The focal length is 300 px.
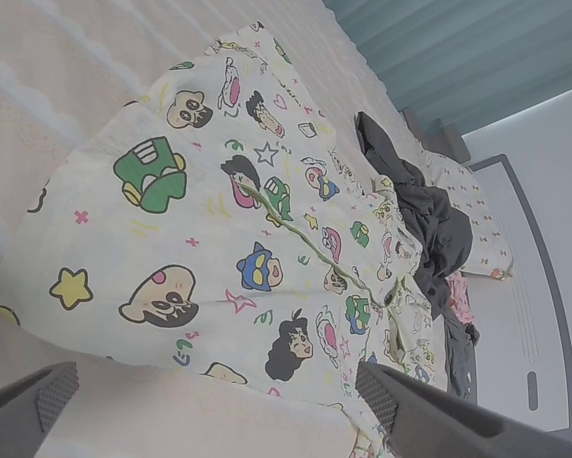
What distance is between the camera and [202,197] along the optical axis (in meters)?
0.194

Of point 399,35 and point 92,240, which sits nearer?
point 92,240

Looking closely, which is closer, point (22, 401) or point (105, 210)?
point (22, 401)

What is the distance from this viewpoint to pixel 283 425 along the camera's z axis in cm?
21.9

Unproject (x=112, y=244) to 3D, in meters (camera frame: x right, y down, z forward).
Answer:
(-0.093, 0.009, 0.141)

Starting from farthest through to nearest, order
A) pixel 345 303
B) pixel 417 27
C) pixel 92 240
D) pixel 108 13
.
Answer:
pixel 417 27
pixel 345 303
pixel 108 13
pixel 92 240

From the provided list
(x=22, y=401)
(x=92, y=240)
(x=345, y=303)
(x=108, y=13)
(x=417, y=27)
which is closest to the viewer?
(x=22, y=401)

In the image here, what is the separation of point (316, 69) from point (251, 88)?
1.047 feet

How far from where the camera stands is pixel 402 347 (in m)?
0.420

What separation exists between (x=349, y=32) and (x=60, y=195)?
1.707 metres

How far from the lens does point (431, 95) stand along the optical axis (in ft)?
5.607

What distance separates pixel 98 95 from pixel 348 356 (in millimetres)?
344

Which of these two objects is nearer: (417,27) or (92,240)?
(92,240)

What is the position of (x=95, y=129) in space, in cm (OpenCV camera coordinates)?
(-11.7, -6.4, 15.5)

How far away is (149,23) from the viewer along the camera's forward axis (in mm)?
226

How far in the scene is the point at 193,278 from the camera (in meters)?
0.180

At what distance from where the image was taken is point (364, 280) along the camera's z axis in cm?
39.3

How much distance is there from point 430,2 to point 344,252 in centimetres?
158.0

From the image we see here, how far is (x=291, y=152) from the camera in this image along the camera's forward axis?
0.340 meters

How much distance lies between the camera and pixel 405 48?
1.455 meters

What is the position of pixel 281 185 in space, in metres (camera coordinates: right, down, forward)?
(-0.004, -0.043, 0.296)

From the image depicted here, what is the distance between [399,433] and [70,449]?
0.151m

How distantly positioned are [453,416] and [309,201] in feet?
0.954
